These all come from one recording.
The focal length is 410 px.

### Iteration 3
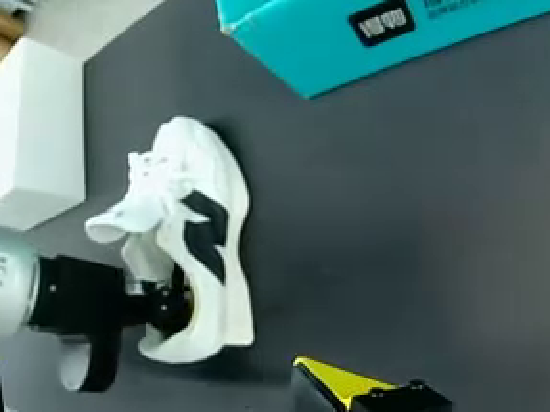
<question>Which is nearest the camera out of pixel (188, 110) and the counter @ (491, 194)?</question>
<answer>counter @ (491, 194)</answer>
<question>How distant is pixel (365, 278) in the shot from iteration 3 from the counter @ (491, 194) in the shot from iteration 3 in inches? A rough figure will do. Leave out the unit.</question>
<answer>6</answer>

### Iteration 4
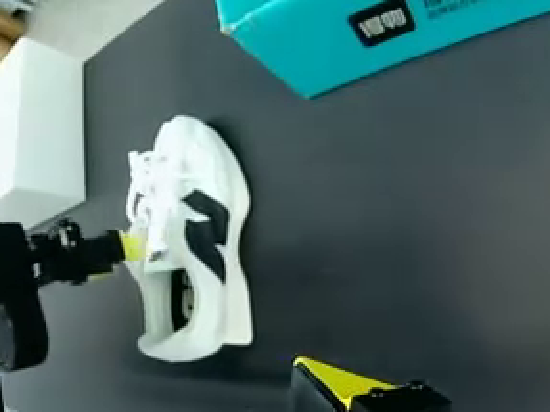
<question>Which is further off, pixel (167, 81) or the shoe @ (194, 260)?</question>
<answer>pixel (167, 81)</answer>
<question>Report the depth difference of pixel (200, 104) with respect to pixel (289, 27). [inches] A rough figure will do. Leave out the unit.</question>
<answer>8</answer>

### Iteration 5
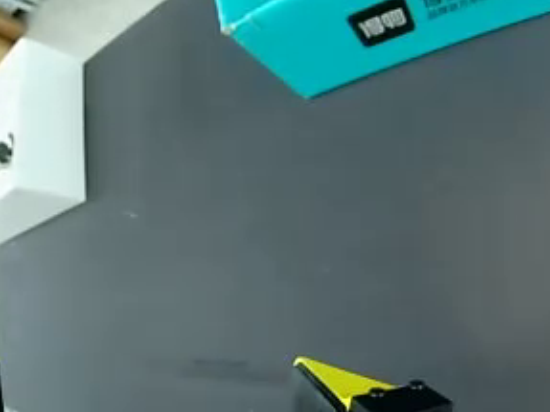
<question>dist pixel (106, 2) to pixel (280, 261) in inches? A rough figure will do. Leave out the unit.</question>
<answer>96</answer>

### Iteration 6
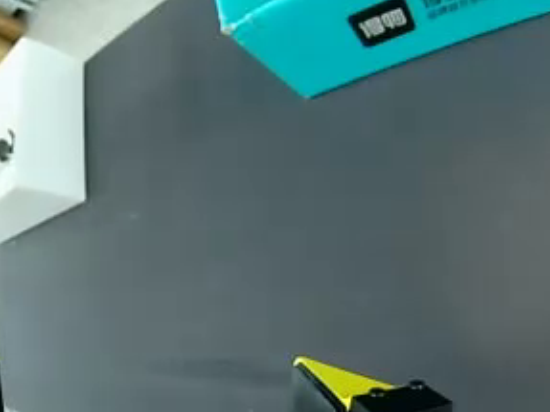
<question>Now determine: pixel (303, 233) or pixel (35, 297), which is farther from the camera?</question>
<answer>pixel (35, 297)</answer>

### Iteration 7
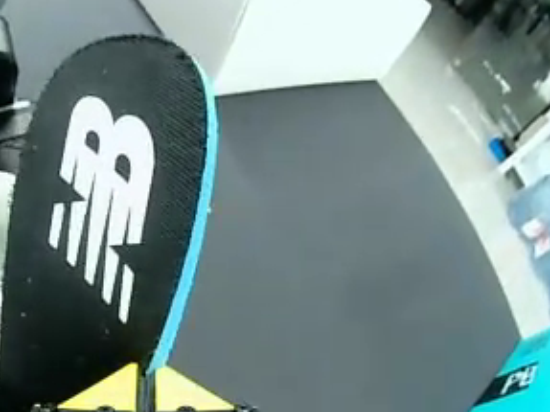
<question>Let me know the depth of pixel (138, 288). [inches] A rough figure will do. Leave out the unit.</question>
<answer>4</answer>
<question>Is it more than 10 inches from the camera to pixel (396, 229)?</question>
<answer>Yes.</answer>
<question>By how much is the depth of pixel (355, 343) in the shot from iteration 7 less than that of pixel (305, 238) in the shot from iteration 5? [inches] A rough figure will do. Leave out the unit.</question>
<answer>4</answer>

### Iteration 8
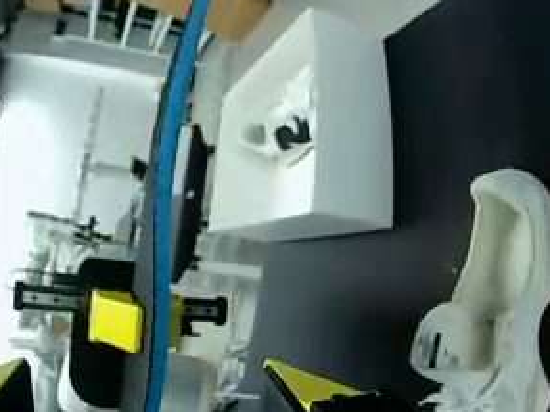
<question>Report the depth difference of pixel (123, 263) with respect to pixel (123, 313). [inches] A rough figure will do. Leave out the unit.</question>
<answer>4</answer>
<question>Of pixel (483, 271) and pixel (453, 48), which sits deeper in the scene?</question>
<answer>pixel (453, 48)</answer>
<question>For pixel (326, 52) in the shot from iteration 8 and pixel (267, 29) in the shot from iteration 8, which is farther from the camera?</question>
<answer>pixel (267, 29) in the shot from iteration 8</answer>
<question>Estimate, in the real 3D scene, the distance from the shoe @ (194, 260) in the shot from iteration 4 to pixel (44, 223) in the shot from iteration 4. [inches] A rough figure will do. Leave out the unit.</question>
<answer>18</answer>
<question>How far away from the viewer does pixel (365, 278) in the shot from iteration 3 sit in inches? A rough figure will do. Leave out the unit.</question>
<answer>15</answer>
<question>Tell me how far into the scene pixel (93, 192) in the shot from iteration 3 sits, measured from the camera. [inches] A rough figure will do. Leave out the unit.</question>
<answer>24</answer>
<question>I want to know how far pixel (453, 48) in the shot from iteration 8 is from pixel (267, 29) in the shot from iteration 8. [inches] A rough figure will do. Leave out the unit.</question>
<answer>120</answer>
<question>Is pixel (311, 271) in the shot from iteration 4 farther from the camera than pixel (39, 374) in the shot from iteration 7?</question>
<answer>Yes.</answer>
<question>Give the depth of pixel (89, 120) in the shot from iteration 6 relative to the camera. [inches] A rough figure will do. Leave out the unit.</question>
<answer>26</answer>
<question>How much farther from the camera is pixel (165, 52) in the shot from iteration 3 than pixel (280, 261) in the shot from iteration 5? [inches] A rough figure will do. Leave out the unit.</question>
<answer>6</answer>
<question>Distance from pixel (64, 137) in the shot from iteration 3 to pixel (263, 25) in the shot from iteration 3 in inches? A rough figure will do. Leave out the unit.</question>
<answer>18</answer>
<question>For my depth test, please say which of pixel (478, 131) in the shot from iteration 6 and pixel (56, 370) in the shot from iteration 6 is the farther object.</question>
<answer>pixel (56, 370) in the shot from iteration 6</answer>
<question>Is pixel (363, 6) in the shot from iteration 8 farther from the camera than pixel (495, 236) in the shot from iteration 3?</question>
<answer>Yes.</answer>
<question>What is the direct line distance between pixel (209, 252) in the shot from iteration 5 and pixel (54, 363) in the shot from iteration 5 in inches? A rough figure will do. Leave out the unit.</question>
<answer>16</answer>
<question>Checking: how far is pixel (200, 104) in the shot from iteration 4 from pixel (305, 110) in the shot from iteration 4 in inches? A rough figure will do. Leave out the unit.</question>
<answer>6</answer>
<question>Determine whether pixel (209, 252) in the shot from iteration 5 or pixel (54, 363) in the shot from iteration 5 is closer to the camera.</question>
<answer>pixel (209, 252) in the shot from iteration 5</answer>
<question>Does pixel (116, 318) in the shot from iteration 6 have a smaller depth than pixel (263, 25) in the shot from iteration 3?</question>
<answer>No.</answer>
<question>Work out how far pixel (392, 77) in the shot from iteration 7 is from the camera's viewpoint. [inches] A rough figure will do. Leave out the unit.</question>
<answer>94</answer>
